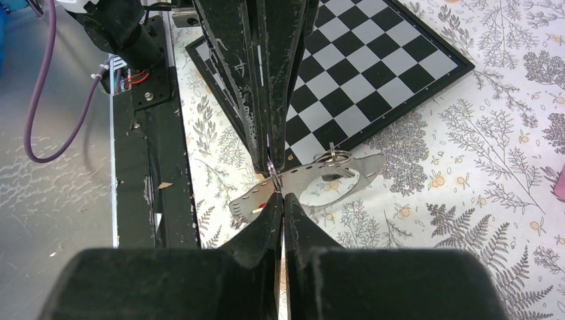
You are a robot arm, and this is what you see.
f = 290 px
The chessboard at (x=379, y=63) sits 13.2 inches from the gripper's fingertips.
